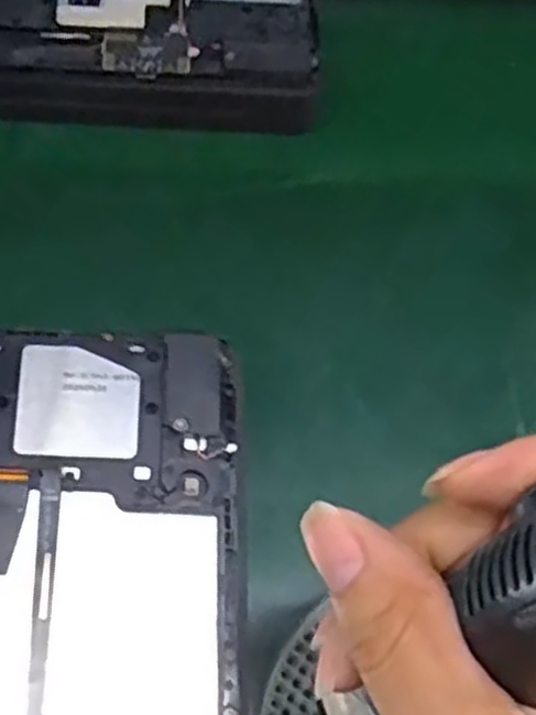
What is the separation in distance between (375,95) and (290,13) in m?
0.052

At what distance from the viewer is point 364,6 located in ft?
1.396

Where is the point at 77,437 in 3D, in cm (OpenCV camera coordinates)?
(-6.5, 2.7, 28.0)

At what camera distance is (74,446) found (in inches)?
10.97

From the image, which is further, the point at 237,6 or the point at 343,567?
the point at 237,6

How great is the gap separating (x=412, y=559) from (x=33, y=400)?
162mm

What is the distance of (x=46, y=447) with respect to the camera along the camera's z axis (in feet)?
0.910

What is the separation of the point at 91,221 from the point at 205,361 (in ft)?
0.291

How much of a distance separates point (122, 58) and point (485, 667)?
0.297 metres

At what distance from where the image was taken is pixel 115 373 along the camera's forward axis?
294mm

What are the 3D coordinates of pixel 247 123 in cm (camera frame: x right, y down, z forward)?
(-1.1, -9.9, 37.9)

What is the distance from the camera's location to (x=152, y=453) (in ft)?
0.930

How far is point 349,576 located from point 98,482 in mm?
128

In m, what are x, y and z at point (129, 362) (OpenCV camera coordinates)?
(-0.050, 0.002, 0.299)

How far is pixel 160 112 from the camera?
375 mm

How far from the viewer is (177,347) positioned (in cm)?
29.9

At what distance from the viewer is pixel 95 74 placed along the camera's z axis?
1.195 ft

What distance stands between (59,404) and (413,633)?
16.4 cm

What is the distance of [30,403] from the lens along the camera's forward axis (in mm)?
283
